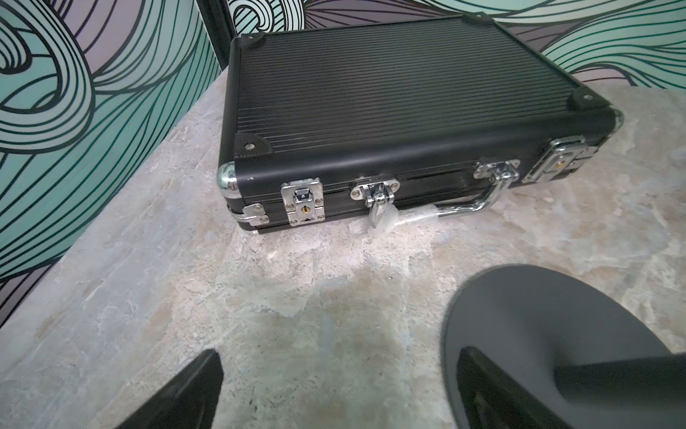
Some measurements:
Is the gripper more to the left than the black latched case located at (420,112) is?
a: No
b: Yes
b
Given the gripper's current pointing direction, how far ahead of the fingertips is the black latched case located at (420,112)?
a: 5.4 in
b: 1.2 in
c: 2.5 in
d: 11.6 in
a
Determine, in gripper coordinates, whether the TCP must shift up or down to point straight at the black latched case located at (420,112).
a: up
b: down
a
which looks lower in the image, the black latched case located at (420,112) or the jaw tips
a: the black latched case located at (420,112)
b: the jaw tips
b
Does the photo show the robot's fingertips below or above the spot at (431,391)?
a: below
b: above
b
